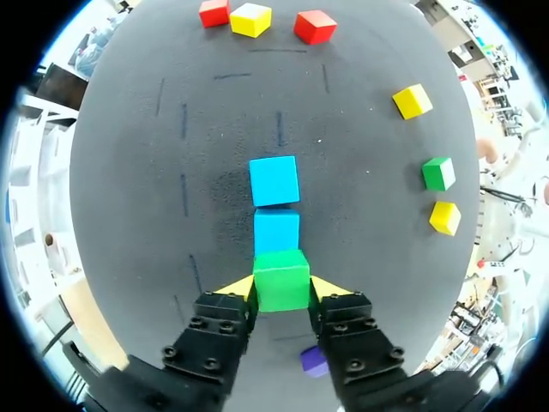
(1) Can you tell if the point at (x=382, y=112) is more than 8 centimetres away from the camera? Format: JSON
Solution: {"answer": true}
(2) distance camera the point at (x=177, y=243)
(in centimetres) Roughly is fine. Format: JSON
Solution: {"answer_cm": 14}
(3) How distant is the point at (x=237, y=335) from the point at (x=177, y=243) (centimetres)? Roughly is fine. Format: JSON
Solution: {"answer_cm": 11}
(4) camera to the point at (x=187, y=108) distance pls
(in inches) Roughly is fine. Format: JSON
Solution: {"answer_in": 5}
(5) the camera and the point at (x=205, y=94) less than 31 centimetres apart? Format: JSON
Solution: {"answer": true}
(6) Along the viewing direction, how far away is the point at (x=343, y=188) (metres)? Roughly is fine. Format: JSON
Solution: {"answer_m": 0.15}
